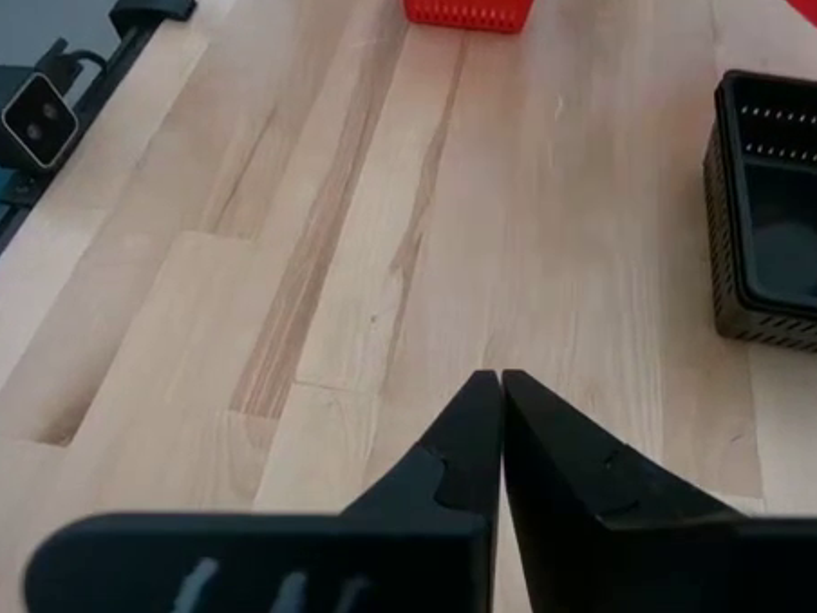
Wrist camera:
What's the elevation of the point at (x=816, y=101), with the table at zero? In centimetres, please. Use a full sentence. Relative to the table, the height of the point at (x=816, y=101) is 5.5cm.
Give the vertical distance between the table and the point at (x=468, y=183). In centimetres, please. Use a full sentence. Measured up from the table, the point at (x=468, y=183) is at 0.0cm.
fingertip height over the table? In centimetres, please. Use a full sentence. The tool tip's height over the table is 17.3cm.
